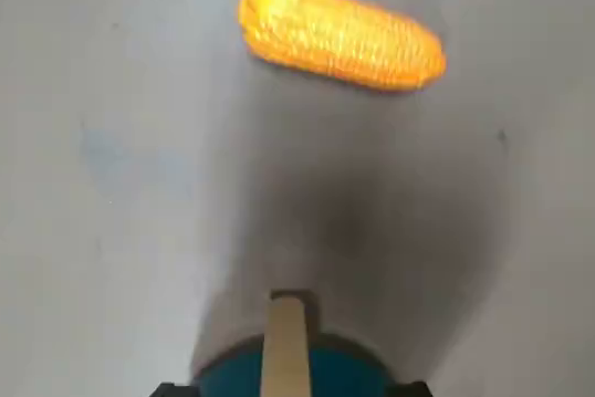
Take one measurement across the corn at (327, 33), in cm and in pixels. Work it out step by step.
True size ≈ 13.3 cm
Endpoints: (239, 11), (445, 63)
Size in pixels = √((445 - 239)² + (63 - 11)²) = 212 px
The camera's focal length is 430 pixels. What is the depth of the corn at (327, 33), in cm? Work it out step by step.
Distance from the camera = focal length · true size / size in pixels = 430 · 13.3 / 212 = 27.0 cm
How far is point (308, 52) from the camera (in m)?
0.254
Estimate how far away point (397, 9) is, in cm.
28.1
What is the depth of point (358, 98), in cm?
30.8
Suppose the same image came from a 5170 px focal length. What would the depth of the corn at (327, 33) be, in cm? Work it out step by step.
Distance from the camera = focal length · true size / size in pixels = 5170 · 13.3 / 212 = 324.3 cm
